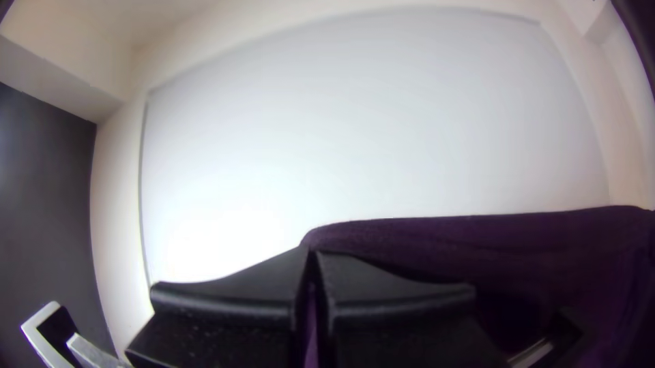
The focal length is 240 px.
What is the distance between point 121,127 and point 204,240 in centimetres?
78.3

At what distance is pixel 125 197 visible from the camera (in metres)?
0.77

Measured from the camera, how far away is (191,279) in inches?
25.10

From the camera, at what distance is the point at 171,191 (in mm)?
702

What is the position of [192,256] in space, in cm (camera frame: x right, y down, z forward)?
(-37.1, 21.2, 64.7)

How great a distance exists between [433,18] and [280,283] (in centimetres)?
89.4

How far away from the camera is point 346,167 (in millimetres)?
563

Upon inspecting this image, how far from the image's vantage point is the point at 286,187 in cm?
59.5

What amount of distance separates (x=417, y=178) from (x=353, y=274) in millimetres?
512

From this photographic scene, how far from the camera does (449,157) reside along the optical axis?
19.73 inches

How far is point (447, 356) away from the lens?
0.097 ft

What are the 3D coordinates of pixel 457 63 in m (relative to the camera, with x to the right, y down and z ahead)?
(0.433, -0.371, 0.525)

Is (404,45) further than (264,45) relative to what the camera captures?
No

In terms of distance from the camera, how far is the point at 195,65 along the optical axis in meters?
0.75

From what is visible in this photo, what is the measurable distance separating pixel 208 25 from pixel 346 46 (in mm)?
643

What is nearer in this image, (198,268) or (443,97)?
(443,97)

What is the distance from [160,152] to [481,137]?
103.1 cm

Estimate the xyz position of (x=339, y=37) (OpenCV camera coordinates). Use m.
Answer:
(0.089, -0.474, 0.623)

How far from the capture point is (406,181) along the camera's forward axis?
0.52 meters

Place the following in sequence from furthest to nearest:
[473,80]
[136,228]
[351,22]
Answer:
[136,228] > [351,22] > [473,80]

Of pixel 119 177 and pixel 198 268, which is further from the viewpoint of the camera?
pixel 119 177

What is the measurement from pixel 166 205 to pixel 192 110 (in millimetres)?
343

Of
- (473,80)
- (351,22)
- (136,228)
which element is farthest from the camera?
(136,228)
